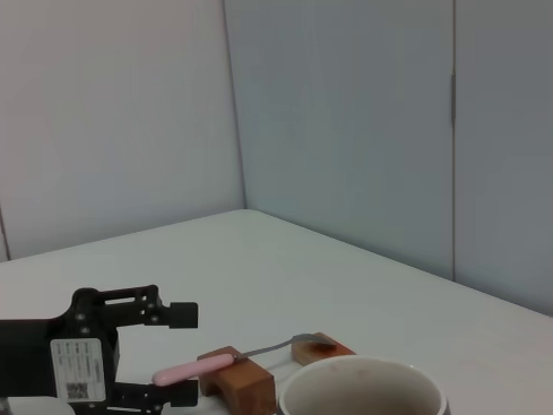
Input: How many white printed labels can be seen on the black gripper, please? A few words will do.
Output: Just one label
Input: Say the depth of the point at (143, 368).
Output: 55.1 cm, roughly.
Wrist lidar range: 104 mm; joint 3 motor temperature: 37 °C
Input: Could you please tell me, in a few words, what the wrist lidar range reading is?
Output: It reads 104 mm
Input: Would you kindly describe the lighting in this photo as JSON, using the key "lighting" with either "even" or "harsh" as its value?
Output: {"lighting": "even"}
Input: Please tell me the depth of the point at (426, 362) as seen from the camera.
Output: It's 53.3 cm away.
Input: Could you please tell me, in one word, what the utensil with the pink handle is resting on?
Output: Blocks
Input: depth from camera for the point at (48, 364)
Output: Somewhere near 41.7 cm.
